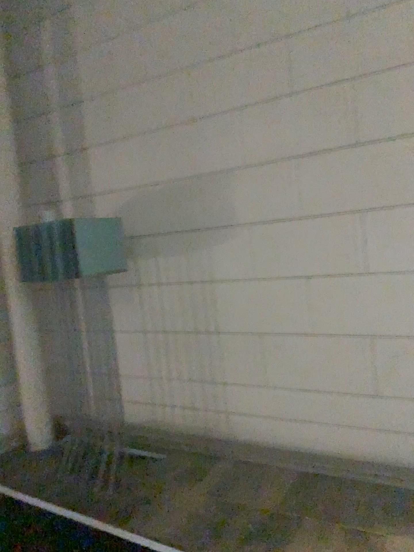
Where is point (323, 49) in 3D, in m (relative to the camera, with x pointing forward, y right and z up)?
(2.87, 0.73, 1.38)

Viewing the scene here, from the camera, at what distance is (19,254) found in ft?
10.7

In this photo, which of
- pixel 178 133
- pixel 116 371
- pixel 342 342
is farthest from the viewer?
pixel 116 371

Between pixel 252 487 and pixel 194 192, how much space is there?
2.06 meters

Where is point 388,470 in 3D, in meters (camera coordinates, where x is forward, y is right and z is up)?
(2.83, 1.12, -1.23)

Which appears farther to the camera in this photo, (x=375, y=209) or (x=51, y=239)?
(x=51, y=239)

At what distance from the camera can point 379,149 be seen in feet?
9.09

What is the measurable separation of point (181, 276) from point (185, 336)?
0.48 m

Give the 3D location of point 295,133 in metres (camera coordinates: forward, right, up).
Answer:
(3.02, 0.59, 0.90)

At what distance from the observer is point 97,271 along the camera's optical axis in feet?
10.5

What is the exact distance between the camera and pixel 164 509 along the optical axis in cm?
271

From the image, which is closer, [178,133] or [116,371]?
[178,133]

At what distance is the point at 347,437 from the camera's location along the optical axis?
10.0 feet

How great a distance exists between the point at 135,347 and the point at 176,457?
98 cm

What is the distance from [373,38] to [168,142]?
1558 mm

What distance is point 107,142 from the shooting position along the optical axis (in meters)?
3.81

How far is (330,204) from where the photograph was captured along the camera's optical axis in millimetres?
2961

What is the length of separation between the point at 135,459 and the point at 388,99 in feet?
9.64

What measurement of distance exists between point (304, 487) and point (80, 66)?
11.9 feet

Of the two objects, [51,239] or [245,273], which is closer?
[51,239]

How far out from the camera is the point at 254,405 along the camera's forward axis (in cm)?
340

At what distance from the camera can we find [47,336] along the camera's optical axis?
418 cm

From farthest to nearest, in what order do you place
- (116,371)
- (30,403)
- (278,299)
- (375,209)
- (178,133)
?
(116,371)
(30,403)
(178,133)
(278,299)
(375,209)
